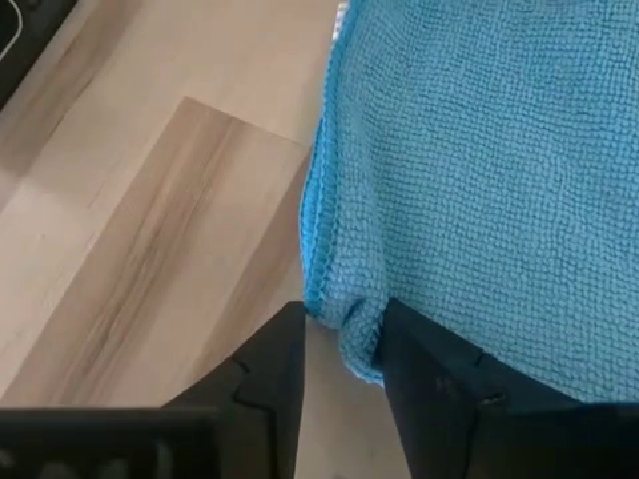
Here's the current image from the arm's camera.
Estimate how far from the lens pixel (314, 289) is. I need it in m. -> 0.104
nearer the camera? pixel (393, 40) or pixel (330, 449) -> pixel (330, 449)
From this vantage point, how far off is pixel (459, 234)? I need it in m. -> 0.113
